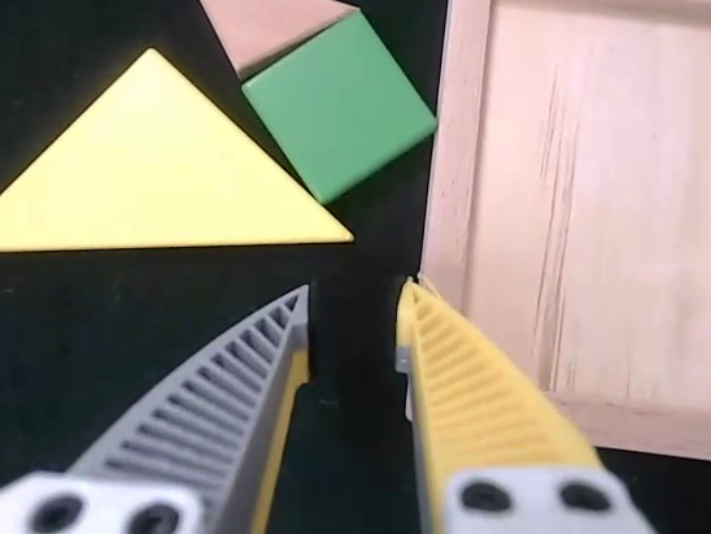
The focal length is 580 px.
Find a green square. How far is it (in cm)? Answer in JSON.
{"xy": [339, 105], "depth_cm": 15.2}
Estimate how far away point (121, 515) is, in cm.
6.9
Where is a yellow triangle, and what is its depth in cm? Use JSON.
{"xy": [151, 169], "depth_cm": 15.6}
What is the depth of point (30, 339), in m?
0.153
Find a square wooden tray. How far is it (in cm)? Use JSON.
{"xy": [601, 234], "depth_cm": 15.5}
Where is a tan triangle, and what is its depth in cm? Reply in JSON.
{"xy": [261, 17], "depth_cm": 16.1}
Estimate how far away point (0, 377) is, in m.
0.152
